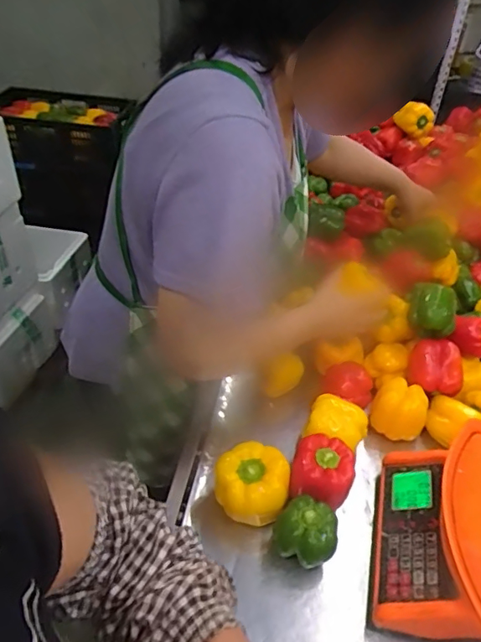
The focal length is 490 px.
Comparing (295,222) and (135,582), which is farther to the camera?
(295,222)

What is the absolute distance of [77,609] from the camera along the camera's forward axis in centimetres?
36.0

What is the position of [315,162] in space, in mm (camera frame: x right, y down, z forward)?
(156, -331, 1030)

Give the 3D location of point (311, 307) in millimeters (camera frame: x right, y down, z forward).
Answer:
(118, -23, 821)

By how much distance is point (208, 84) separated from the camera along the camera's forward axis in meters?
0.595

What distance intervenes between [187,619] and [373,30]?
25.21 inches

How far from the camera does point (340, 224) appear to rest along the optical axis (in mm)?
1163

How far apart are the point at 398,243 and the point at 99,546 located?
905 millimetres

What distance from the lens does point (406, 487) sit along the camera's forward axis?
0.693 metres

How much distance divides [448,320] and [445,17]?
0.434m

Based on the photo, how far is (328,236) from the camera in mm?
1188

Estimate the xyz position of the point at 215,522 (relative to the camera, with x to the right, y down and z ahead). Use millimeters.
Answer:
(-35, 287, 704)

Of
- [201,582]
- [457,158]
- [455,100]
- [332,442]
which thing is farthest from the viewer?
[455,100]

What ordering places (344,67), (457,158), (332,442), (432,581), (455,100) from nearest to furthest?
(432,581) < (344,67) < (332,442) < (457,158) < (455,100)

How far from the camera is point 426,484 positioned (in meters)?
0.681

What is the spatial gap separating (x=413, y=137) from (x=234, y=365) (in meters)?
1.089

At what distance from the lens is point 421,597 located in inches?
22.45

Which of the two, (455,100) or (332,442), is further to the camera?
(455,100)

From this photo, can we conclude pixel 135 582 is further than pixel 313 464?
No

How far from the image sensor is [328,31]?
0.568 m

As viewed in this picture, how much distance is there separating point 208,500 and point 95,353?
0.353m

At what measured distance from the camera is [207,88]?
59.1 cm

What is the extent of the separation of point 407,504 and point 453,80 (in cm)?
173.5
